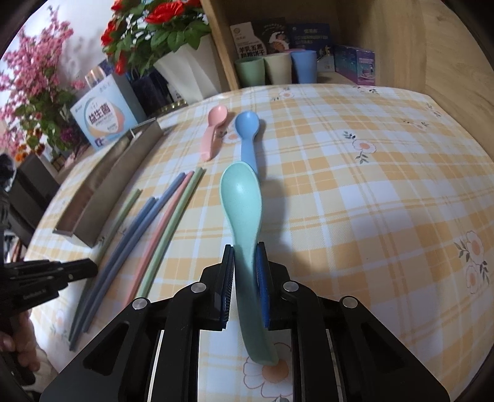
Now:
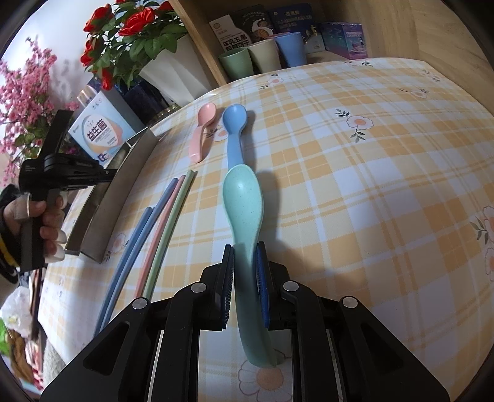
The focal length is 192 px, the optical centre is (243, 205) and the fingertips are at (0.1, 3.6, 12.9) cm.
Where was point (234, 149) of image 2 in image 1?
[248, 154]
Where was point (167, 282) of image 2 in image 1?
[169, 274]
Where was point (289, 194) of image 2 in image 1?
[298, 202]
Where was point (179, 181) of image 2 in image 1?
[187, 176]
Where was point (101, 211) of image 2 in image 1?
[99, 195]
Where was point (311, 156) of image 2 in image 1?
[319, 170]
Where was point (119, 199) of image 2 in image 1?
[118, 186]
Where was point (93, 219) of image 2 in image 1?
[90, 203]
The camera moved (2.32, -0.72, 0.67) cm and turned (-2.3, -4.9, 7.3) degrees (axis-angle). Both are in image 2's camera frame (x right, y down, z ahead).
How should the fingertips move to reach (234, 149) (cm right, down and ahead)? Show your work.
In image 1: (248, 154)
Lens distortion: small
Corrected for the turn = (248, 154) rotated by (2.3, 4.9, -7.3) degrees = (257, 144)
Disparity in x = 257 − 234 = 23 px
Pixels from centre = 257 − 243 = 14 px
Depth = (focal length × move right − pixels from centre × move ahead) / disparity = (192 × 2.32 − 14 × 0.67) / 23 = (445.44 − 9.38) / 23 = 436.06 / 23 = 19.0 cm
Right of the camera ≈ -0.9 cm
Down from the camera ≈ -5.7 cm
From the fingertips = (right, down, depth) − fingertips = (-0.9, -5.7, 19.0) − (0.1, 3.6, 12.9) = (-1.0, -9.3, 6.1) cm
Would closing now pinch that exact spot? no
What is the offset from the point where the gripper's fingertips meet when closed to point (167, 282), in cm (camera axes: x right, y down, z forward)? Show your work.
In image 1: (169, 274)
Lens distortion: too large to triangulate
Estimated depth ≈ 14.4 cm
Right of the camera ≈ -6.5 cm
Down from the camera ≈ 6.5 cm
From the fingertips = (right, down, depth) − fingertips = (-6.5, 6.5, 14.4) − (0.1, 3.6, 12.9) = (-6.6, 2.9, 1.5) cm
Would closing now pinch that exact spot? no
